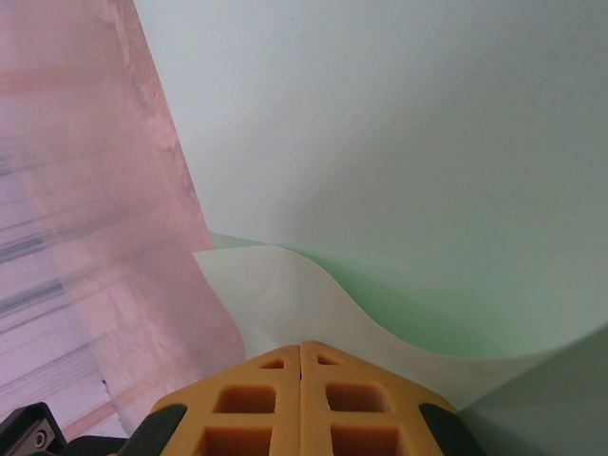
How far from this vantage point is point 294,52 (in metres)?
0.062

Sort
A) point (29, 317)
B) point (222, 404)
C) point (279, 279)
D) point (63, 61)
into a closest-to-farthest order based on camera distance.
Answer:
point (222, 404) → point (279, 279) → point (63, 61) → point (29, 317)

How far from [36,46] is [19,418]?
0.163m

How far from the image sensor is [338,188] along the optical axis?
6.5cm

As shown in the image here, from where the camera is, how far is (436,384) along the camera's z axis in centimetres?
6.5

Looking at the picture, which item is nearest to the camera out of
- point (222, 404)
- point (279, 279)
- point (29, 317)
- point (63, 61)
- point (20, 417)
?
point (222, 404)

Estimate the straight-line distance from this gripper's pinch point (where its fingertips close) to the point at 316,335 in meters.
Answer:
0.011

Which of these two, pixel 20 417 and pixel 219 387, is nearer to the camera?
pixel 219 387

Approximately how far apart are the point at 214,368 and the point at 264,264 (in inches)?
3.25

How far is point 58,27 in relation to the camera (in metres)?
0.144

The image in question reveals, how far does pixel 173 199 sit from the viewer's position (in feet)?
0.399

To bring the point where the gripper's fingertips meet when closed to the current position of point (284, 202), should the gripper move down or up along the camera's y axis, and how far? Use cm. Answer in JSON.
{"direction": "up", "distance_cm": 3.9}

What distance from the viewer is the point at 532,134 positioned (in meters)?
0.041

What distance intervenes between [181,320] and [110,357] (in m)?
0.318

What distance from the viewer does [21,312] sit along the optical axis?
51.7 cm

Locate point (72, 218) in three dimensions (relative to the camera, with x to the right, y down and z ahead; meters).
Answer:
(-0.169, -0.005, 0.274)

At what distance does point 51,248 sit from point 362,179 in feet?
1.698

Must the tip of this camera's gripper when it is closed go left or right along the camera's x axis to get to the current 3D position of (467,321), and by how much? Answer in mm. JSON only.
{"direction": "right", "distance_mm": 24}

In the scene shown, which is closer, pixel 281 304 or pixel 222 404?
pixel 222 404

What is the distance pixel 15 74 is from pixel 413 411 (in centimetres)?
29.5

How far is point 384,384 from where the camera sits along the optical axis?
71 mm

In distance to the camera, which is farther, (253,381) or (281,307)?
(281,307)

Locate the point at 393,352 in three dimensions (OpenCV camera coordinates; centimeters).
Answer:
(1.7, 2.4, 7.1)

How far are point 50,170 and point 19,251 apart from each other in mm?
320

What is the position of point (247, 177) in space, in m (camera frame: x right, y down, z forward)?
(-0.012, -0.011, 0.085)

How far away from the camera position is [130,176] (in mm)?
144

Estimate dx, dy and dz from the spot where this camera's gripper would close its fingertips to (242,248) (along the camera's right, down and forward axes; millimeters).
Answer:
(-16, -28, 3)
